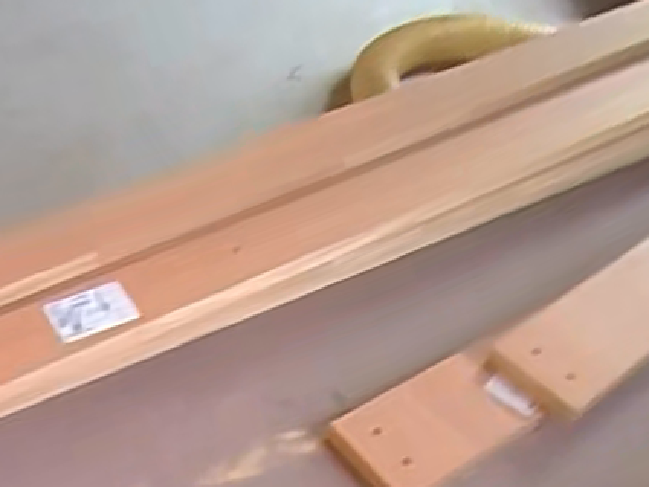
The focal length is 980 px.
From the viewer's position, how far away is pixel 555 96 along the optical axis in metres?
1.035

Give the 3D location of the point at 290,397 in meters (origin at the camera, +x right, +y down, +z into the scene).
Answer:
(-0.028, 0.122, 0.770)

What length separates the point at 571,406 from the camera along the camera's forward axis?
772mm

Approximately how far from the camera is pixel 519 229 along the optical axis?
96.9 centimetres

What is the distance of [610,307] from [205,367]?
1.074 feet

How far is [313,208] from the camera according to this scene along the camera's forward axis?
81.9 cm

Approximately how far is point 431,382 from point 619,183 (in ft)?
1.241

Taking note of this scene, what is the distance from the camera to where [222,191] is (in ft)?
2.691

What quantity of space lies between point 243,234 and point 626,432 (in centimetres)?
33.2

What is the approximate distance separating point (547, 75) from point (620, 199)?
14.4cm

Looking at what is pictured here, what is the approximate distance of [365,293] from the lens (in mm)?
861

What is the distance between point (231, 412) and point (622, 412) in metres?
0.308

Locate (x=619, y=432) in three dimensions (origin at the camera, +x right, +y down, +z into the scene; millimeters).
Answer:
(223, 148, 785)

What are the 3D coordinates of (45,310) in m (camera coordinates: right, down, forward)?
(-0.197, 0.047, 0.670)

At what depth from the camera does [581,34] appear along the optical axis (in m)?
1.099

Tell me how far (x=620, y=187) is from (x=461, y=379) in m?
0.358

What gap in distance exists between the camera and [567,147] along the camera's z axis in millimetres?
966

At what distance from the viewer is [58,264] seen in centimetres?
71.8
